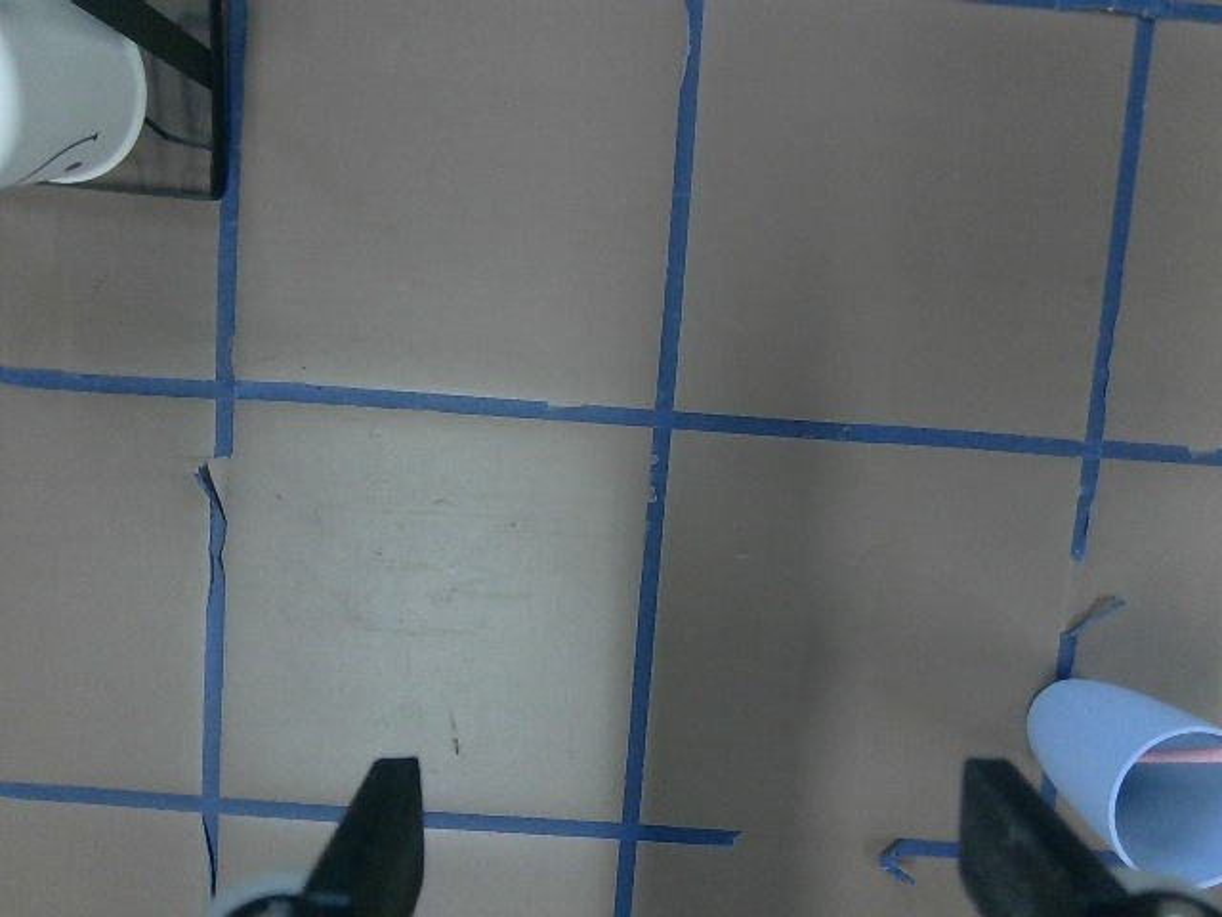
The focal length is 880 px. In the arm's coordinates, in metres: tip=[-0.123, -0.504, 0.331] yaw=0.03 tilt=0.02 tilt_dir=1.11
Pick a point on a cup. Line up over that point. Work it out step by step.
Cup: at (1093, 730)
Going straight down, the gripper lands at: (632, 513)
Offset right in the picture ≈ 0.230 m
Offset up in the picture ≈ -0.104 m
Picture right, in the arm's axes = (cos(yaw), sin(yaw)) = (cos(0.03), sin(0.03)) = (1.000, 0.030)
Picture up, in the arm's axes = (-sin(yaw), cos(yaw)) = (-0.030, 1.000)
Move = offset right × picture right + offset up × picture up = 0.230 × (1.000, 0.030) + (-0.104) × (-0.030, 1.000) = (0.233, -0.097) m
Target = tip + move = (-0.123, -0.504) + (0.233, -0.097) = (0.110, -0.601) m
Length of the move = √(0.233² + (-0.097)²) = 0.252 m
Lined up already (within 0.02 m)? 0.252 ≥ 0.02, so no
